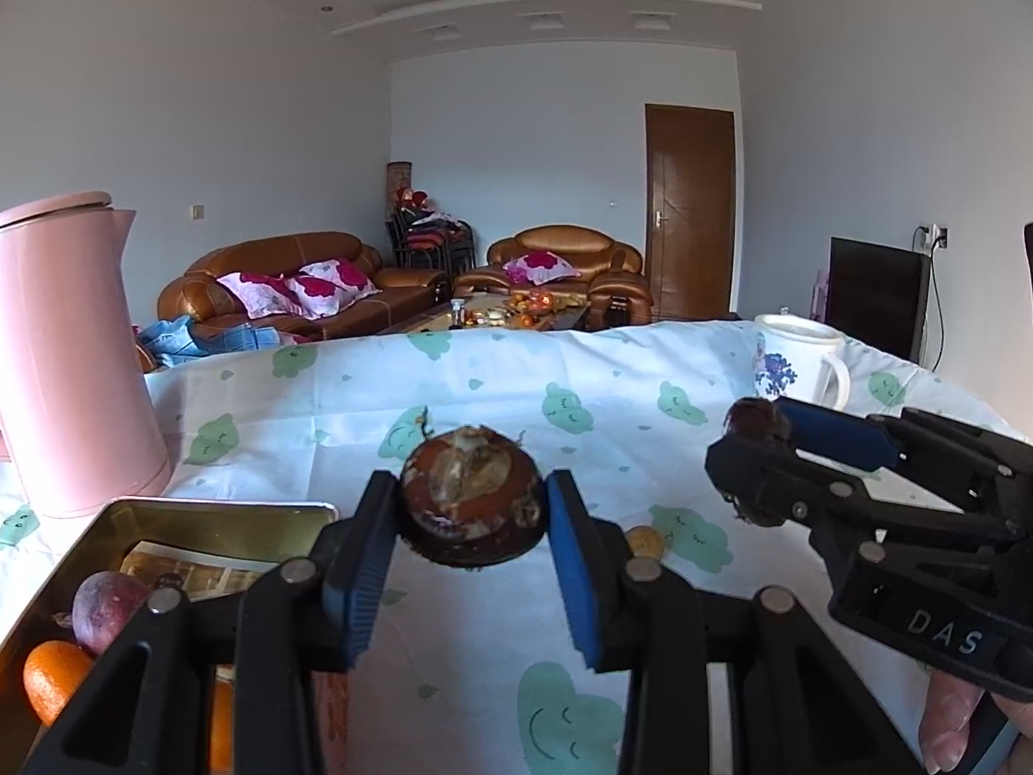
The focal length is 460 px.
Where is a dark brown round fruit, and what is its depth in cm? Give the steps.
Position in the image: (473, 491)
Edges: (403, 497), (545, 497)
Span in the image = 545 - 403 = 142 px
Physical span ≈ 3.5 cm
Distance = focal length × physical span / span in the image = 460 × 3.5 / 142 = 11.3 cm
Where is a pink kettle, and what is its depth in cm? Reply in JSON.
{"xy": [80, 437], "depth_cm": 22.4}
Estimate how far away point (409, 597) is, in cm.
21.5
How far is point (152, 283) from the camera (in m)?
2.163
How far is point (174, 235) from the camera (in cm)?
227.5
